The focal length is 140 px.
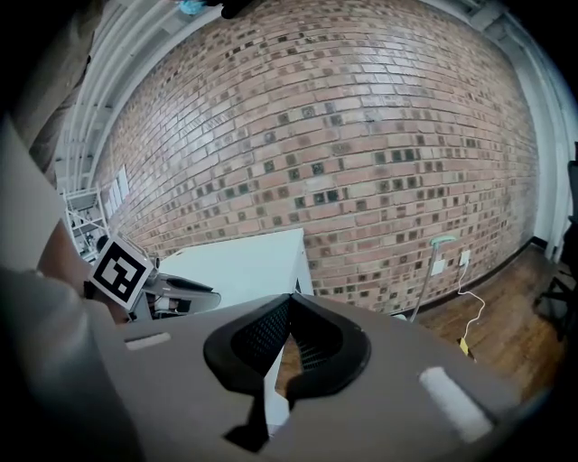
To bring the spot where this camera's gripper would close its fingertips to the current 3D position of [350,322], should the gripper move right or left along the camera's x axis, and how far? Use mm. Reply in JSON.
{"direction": "right", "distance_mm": 39}

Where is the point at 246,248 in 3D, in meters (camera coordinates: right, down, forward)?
(-0.182, 0.086, 0.519)

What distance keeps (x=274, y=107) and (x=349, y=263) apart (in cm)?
77.3

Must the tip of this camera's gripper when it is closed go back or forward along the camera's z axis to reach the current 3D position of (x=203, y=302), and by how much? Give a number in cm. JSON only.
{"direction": "forward", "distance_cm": 6.5}

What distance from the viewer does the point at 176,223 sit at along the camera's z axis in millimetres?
724

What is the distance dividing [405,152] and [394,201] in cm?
21.9

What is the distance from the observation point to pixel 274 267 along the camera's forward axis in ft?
1.101

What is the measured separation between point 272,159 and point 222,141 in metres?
0.269

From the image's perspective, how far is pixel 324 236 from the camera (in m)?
0.594

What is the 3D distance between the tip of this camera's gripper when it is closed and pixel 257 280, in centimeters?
21.8

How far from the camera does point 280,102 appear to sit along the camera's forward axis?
1.476ft

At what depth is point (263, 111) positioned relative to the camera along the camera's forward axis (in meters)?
0.471

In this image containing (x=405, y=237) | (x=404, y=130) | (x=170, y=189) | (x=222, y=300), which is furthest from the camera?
(x=170, y=189)

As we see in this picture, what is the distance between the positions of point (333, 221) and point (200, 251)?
67.6 cm

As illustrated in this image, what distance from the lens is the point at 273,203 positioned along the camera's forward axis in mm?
587

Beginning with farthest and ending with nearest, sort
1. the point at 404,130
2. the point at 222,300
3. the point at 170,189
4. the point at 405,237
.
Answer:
the point at 170,189
the point at 405,237
the point at 404,130
the point at 222,300

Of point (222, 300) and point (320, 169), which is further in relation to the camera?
point (320, 169)

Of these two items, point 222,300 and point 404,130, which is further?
point 404,130

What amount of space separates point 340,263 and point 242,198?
551mm

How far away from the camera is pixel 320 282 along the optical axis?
0.671 metres

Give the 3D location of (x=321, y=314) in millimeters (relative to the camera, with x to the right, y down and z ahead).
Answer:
(17, 52, 72)

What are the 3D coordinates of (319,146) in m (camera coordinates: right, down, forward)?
(0.107, -0.317, 0.487)

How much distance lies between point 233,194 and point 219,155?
20.0 centimetres

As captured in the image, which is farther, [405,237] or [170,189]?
[170,189]

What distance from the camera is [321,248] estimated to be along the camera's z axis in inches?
24.14

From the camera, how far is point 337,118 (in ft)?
1.444

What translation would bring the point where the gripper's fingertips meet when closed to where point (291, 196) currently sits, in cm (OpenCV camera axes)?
(0.4, -18.3, 45.9)
